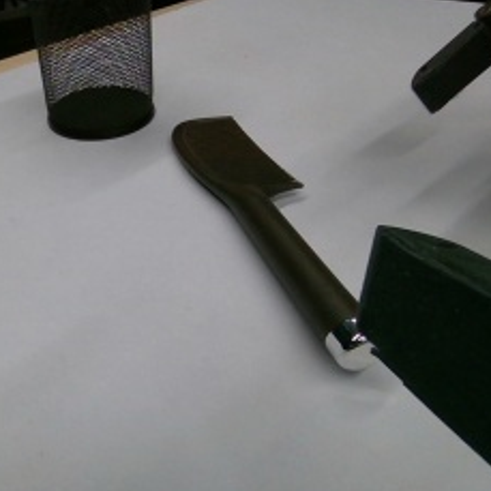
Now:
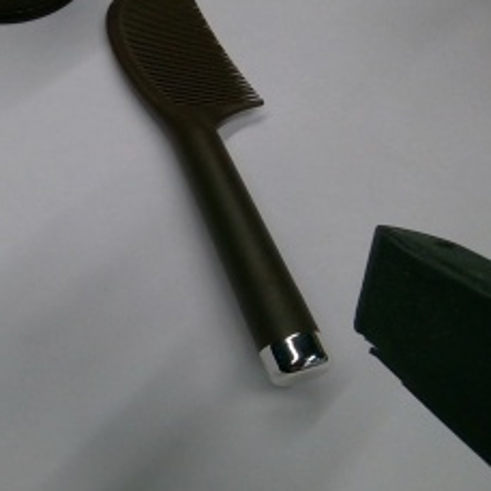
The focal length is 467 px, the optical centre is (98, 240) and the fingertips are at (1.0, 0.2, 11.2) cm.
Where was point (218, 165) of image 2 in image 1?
[271, 217]
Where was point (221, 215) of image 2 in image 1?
[280, 247]
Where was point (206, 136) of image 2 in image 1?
[260, 200]
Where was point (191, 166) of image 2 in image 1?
[251, 219]
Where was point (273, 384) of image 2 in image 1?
[340, 367]
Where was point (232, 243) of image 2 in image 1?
[291, 264]
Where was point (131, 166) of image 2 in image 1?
[199, 228]
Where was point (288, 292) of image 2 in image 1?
[340, 291]
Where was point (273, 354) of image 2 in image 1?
[335, 337]
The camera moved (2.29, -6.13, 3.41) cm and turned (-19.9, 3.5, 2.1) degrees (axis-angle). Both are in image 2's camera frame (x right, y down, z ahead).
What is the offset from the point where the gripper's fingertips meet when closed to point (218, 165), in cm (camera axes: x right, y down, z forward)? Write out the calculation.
Match in image 1: (271, 217)
Lens distortion: small
Without the rotation = (271, 217) rotated by (19.9, -3.5, -2.1) degrees = (248, 40)
Shift in y = 40 - 165 = -125 px
Pixels from centre = 40 - 240 = -200 px
Depth = (focal length × move down - pixels from centre × move ahead) / shift = (467 × (-6.13) - (-200) × 3.41) / (-125) = (-2862.71 - (-682)) / (-125) = -2180.71 / (-125) = 17.4 cm
Right of the camera = (x - centre x) × depth / focal length = (218 - 98) × 17.4 / 467 = 4.5 cm
Down from the camera = (y - centre y) × depth / focal length = (165 - 240) × 17.4 / 467 = -2.8 cm
From the fingertips = (right, down, depth) - fingertips = (4.5, -2.8, 17.4) - (1.0, 0.2, 11.2) = (3.5, -3.0, 6.2) cm
If I closed now, would that point be between the fingertips? no
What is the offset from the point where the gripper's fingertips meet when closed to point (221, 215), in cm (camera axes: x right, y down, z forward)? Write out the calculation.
Match in image 1: (280, 247)
Lens distortion: small
Without the rotation = (280, 247) rotated by (19.9, -3.5, -2.1) degrees = (254, 74)
Shift in y = 74 - 215 = -141 px
Pixels from centre = 74 - 240 = -166 px
Depth = (focal length × move down - pixels from centre × move ahead) / shift = (467 × (-6.13) - (-166) × 3.41) / (-141) = (-2862.71 - (-566.06)) / (-141) = -2296.65 / (-141) = 16.3 cm
Right of the camera = (x - centre x) × depth / focal length = (221 - 98) × 16.3 / 467 = 4.3 cm
Down from the camera = (y - centre y) × depth / focal length = (215 - 240) × 16.3 / 467 = -0.9 cm
From the fingertips = (right, down, depth) - fingertips = (4.3, -0.9, 16.3) - (1.0, 0.2, 11.2) = (3.3, -1.1, 5.1) cm
If I closed now, would that point be between the fingertips? no
